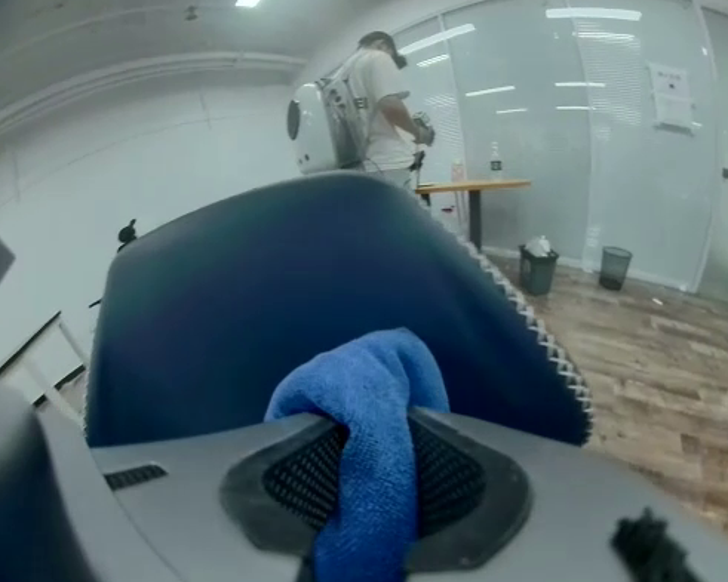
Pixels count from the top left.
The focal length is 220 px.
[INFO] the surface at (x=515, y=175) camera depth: 60.8 inches
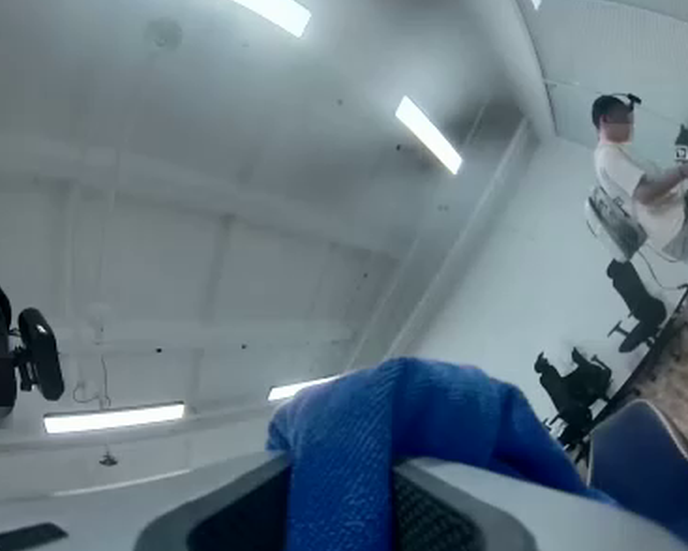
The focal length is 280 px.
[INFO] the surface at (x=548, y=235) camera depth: 129.8 inches
